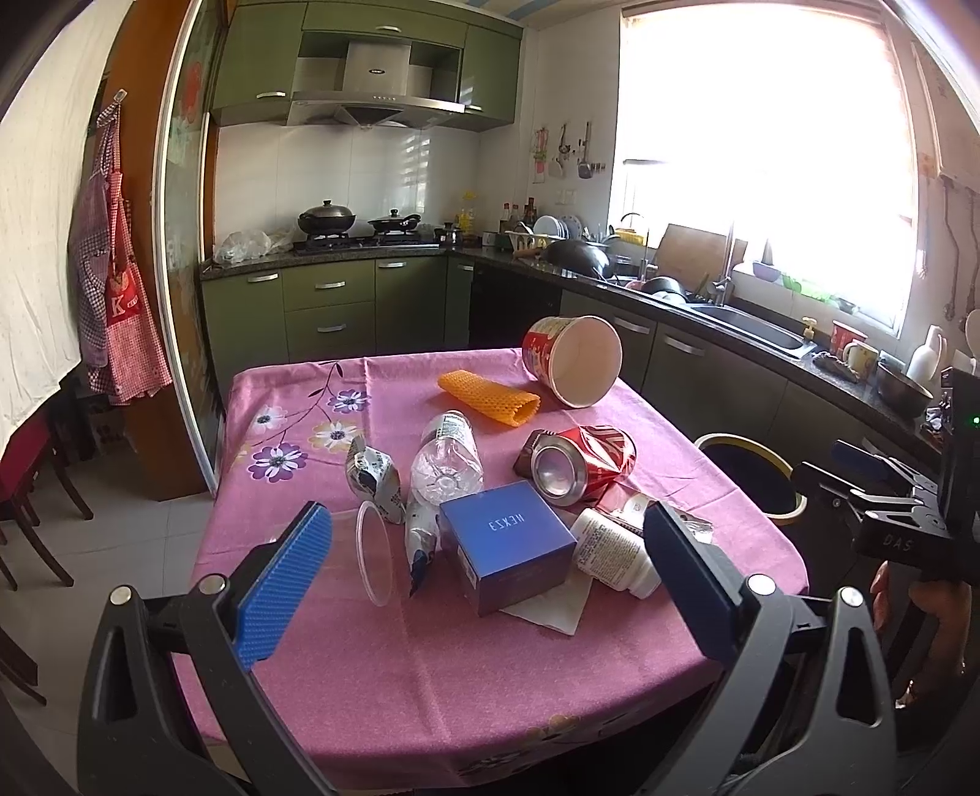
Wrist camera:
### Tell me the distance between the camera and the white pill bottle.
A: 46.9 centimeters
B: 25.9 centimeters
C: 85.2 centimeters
B

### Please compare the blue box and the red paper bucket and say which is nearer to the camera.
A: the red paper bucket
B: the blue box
B

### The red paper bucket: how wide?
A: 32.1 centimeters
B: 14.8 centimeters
B

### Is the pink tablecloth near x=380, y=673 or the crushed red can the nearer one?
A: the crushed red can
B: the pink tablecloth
B

